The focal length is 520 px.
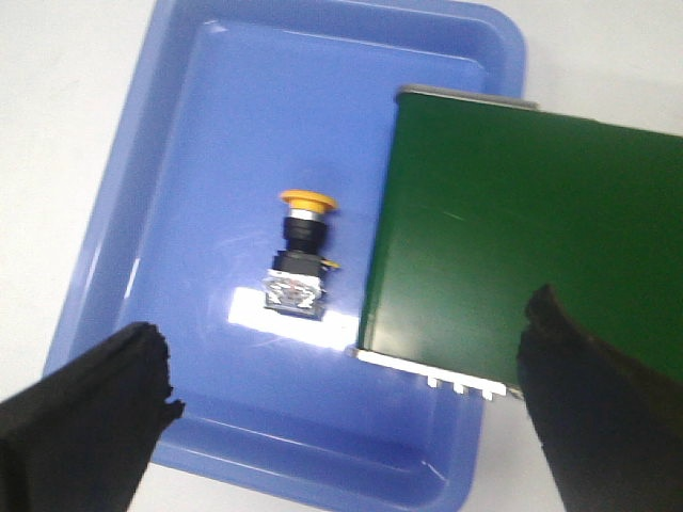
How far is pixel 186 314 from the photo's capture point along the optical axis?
1.153 ft

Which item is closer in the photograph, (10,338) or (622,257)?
(622,257)

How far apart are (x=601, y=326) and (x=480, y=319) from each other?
0.060 meters

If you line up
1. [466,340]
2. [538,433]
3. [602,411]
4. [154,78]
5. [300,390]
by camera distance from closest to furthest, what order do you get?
[602,411]
[538,433]
[466,340]
[300,390]
[154,78]

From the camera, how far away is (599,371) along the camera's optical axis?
0.279 ft

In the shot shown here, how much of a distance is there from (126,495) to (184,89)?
0.344 metres

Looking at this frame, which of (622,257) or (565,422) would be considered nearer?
(565,422)

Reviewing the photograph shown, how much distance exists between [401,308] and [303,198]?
98 millimetres

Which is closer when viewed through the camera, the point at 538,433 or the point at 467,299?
the point at 538,433

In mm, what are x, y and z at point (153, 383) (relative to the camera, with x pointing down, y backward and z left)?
(29, -101, 36)

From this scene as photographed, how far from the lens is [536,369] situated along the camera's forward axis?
0.106 metres

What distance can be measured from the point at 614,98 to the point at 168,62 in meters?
0.315

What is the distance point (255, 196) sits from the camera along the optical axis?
0.368m

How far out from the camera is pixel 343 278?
13.72 inches

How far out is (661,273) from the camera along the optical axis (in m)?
0.273

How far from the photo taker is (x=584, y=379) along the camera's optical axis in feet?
0.292

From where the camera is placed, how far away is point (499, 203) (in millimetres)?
288

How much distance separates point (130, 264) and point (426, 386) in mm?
213

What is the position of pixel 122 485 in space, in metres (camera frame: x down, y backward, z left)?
(0.044, -0.091, 0.038)

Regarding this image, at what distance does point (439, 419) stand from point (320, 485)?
7.9 centimetres

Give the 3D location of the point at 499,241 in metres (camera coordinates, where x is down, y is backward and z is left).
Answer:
(0.005, -0.283, -0.085)

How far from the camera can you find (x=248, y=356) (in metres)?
0.342

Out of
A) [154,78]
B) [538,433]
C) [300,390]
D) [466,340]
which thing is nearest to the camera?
[538,433]
